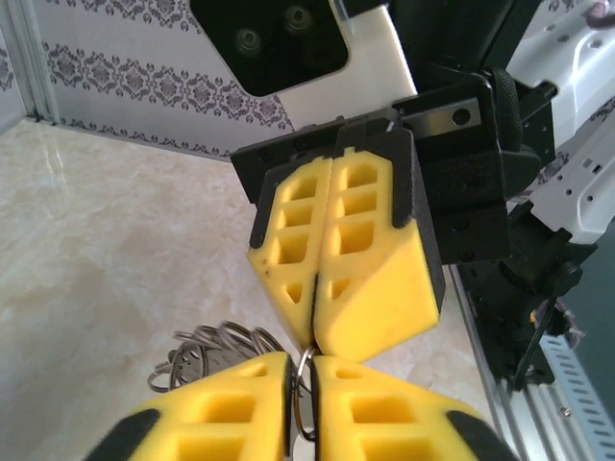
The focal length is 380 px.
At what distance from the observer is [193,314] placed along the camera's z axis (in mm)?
401

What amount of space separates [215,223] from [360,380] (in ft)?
1.523

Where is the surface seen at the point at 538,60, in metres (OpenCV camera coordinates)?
(0.151, -0.110, 0.238)

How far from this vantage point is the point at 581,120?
0.239 metres

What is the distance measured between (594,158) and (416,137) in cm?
31.2

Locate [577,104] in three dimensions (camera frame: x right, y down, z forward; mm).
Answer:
(171, -80, 231)

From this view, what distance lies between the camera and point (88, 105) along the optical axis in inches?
27.42

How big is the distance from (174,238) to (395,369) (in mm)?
306

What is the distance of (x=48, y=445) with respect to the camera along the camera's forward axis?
11.34 inches

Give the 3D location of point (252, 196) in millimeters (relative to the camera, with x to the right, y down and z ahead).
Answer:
(-21, -16, 164)

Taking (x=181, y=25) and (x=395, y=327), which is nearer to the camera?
(x=395, y=327)

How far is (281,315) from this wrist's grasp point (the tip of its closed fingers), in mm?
16

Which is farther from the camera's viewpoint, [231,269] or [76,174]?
[76,174]

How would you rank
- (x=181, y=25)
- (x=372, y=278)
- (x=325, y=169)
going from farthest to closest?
(x=181, y=25) → (x=325, y=169) → (x=372, y=278)

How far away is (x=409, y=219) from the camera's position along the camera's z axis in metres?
0.094

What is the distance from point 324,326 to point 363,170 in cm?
5.1

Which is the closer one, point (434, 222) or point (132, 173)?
point (434, 222)

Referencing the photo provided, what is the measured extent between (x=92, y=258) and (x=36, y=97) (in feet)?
1.418

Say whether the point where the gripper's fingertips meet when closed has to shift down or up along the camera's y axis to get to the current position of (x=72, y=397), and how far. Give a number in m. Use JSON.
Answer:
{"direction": "down", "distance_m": 0.104}

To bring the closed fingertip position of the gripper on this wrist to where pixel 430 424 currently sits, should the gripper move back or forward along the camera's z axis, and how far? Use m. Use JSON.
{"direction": "back", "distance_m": 0.033}

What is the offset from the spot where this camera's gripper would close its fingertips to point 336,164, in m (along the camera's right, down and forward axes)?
(0.010, -0.056, 0.026)

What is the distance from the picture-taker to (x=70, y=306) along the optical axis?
38.1 centimetres

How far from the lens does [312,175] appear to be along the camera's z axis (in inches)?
4.78

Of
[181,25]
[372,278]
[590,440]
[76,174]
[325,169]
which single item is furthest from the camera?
[181,25]

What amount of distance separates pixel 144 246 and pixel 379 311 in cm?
42.5

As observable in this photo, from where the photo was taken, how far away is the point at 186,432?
59mm

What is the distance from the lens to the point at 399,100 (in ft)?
0.461
